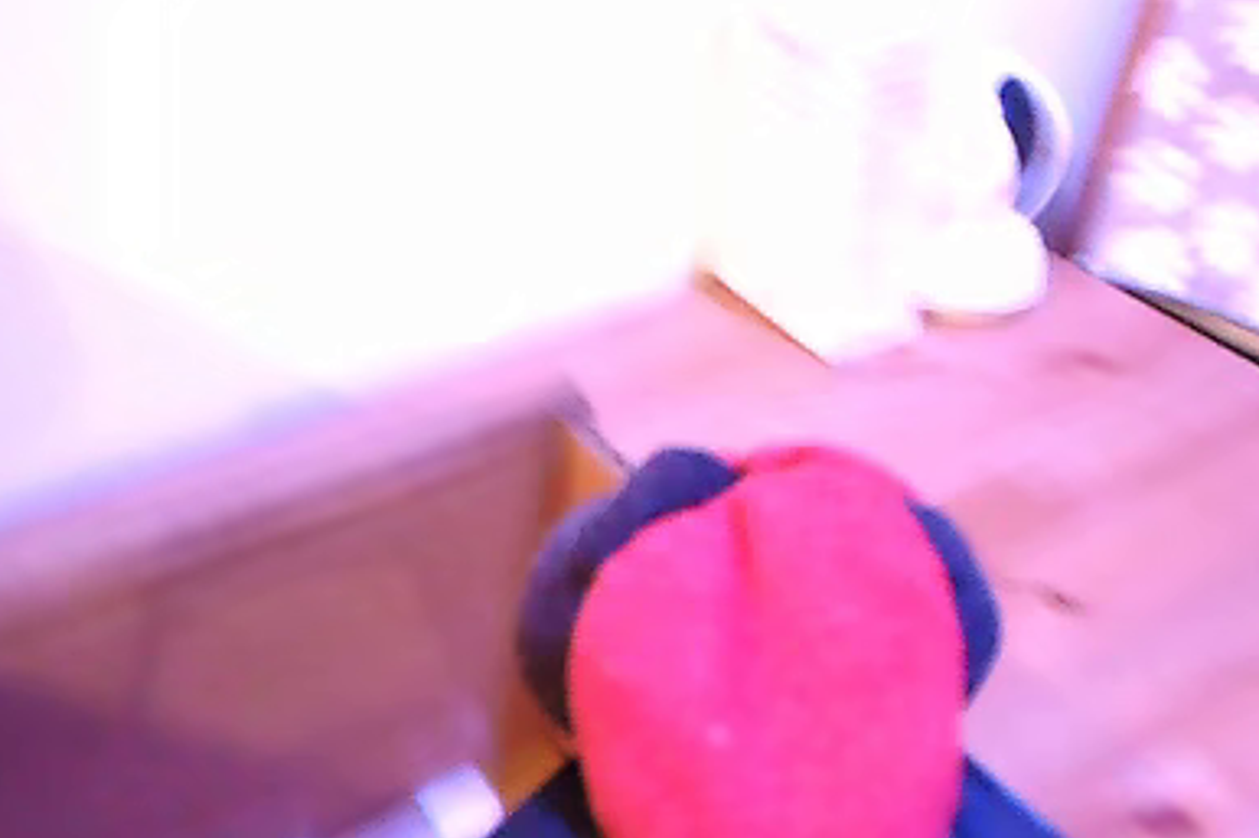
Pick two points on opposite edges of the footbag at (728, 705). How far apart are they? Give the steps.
Actual span ≈ 2.5 cm
Opposite edges: (569, 705), (967, 705)
Span in the image = 967 − 569 = 398 px
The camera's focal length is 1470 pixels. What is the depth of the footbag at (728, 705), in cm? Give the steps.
Depth = focal length × actual span / span in the image = 1470 × 2.5 / 398 = 9.2 cm
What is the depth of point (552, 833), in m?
0.099
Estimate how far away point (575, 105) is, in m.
0.574
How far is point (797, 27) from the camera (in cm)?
61.5
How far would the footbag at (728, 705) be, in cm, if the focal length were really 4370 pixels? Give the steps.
Depth = focal length × actual span / span in the image = 4370 × 2.5 / 398 = 27.4 cm
